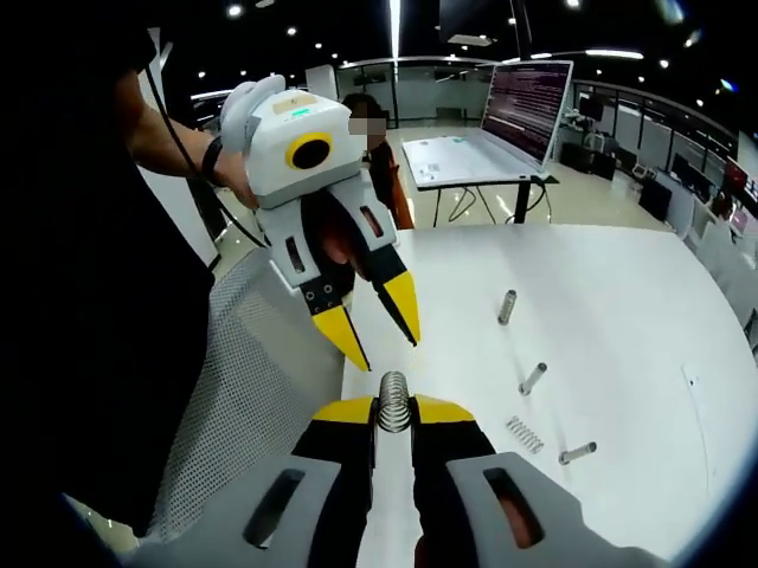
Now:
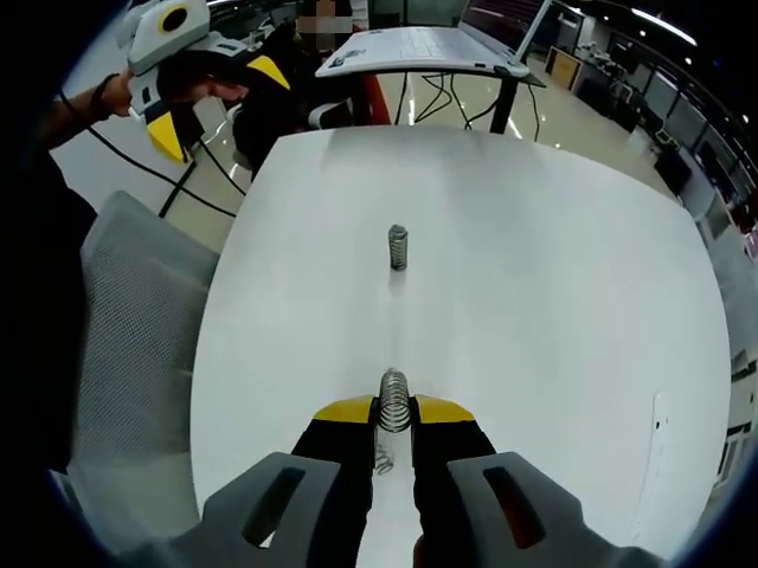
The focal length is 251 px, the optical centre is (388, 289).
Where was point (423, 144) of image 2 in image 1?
[477, 239]
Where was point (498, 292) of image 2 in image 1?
[562, 326]
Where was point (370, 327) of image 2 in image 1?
[496, 361]
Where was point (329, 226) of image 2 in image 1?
[442, 302]
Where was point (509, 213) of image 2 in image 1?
[551, 278]
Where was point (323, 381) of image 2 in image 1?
[476, 404]
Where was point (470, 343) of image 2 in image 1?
[557, 358]
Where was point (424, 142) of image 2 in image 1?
[477, 237]
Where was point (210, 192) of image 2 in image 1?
hidden
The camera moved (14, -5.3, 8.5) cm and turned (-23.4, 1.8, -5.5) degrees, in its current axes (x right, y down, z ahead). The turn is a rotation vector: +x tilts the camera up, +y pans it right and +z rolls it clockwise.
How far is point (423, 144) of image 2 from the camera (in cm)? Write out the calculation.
Match in image 1: (477, 239)
Lens distortion: too large to triangulate
Depth ≈ 32.8 cm
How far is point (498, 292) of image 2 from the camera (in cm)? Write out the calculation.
Match in image 1: (562, 326)
Lens distortion: too large to triangulate
Depth ≈ 23.1 cm
